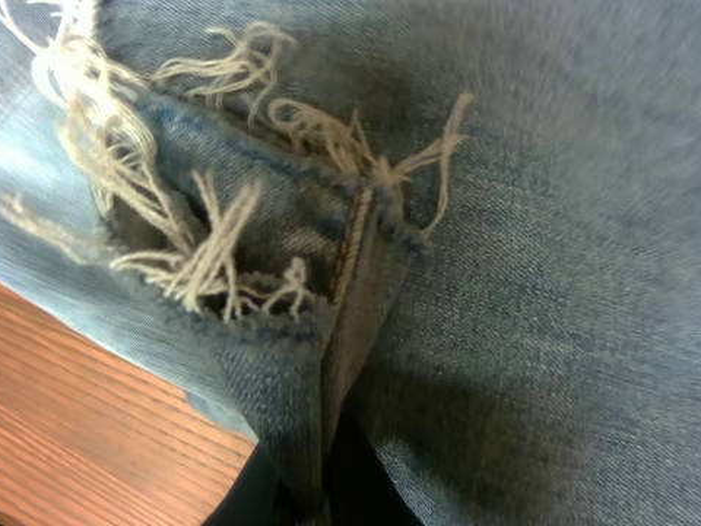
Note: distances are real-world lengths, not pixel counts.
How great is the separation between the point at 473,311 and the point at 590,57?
0.269 ft

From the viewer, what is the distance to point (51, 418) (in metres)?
0.237

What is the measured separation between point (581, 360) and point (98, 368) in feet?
0.687

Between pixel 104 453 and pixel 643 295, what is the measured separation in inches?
9.96

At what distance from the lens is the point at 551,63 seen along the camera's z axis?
14.4cm

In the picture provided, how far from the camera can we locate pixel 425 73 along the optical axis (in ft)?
0.495

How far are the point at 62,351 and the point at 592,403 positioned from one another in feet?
0.752

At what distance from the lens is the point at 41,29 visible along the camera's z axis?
16.5 cm

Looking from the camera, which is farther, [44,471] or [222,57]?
[44,471]

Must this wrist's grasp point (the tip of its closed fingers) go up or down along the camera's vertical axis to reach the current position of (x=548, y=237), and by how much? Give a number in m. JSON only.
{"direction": "up", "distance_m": 0.043}

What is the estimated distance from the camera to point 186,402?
0.728 ft

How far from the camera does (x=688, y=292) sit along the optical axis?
0.510 feet

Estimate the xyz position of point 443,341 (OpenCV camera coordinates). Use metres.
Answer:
(0.029, 0.025, 0.152)

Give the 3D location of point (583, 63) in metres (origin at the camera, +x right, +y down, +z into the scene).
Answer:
(0.068, -0.058, 0.143)

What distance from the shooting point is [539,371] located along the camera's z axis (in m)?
0.154

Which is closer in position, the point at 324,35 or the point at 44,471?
the point at 324,35

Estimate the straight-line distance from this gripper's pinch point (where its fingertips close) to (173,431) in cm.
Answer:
16.3

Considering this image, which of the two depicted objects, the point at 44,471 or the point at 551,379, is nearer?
the point at 551,379

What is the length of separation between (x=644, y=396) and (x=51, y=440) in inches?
10.73

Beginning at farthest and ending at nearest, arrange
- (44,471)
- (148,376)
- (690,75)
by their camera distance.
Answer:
(44,471)
(148,376)
(690,75)

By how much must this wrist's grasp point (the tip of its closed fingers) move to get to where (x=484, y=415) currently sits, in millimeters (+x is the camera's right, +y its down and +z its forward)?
(49, 12, 54)

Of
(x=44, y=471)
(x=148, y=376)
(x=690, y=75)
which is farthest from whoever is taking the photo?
(x=44, y=471)

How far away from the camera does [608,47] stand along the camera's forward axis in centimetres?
14.1

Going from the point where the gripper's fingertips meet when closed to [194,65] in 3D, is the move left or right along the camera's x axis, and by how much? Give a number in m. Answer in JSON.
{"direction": "left", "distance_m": 0.046}

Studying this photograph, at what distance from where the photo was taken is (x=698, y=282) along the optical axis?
154 millimetres

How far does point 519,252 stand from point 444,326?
34 millimetres

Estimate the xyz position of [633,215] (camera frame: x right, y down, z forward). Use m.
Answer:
(0.087, -0.015, 0.154)
